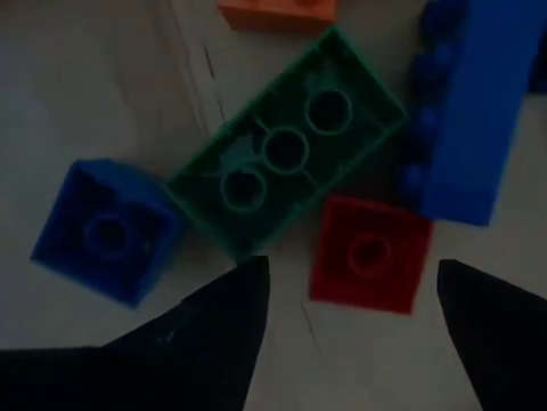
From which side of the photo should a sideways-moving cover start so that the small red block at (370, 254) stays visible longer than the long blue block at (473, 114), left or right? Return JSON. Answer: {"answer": "right"}
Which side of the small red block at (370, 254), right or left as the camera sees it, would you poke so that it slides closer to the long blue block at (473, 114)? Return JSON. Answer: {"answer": "left"}
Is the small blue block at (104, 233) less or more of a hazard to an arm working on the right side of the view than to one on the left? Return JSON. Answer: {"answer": "less"}
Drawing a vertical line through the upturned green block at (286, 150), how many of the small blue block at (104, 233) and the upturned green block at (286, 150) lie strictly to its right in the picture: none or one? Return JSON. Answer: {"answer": "none"}
